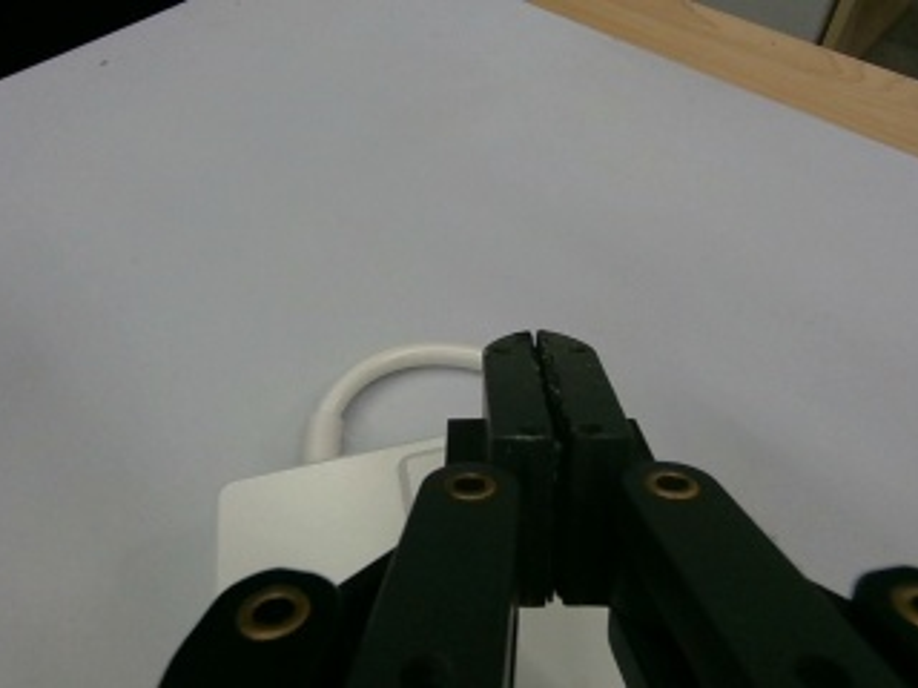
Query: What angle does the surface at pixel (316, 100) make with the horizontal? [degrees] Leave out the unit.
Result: 0
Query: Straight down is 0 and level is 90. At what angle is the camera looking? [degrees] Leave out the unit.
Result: 37
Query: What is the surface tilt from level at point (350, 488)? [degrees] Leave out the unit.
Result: 2
